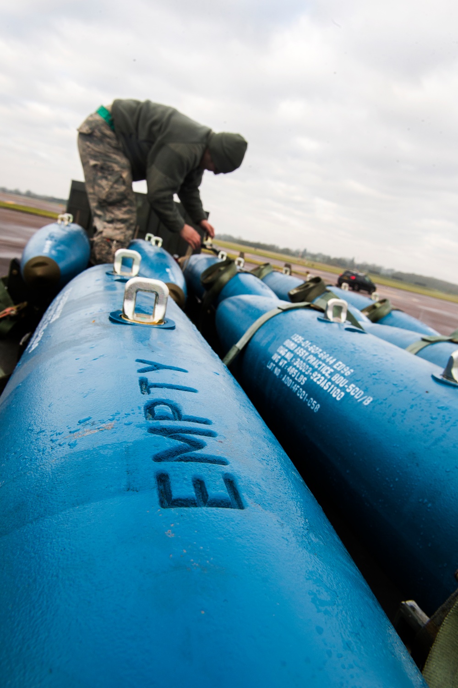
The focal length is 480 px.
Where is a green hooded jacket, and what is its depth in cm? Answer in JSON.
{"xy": [172, 155], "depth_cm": 248.0}
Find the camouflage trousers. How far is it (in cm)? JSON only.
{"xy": [106, 187], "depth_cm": 270.2}
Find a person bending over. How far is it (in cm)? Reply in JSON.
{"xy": [152, 160], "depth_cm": 257.2}
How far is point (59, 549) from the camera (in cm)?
77.8
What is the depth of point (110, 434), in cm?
92.2
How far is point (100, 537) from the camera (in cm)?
78.6
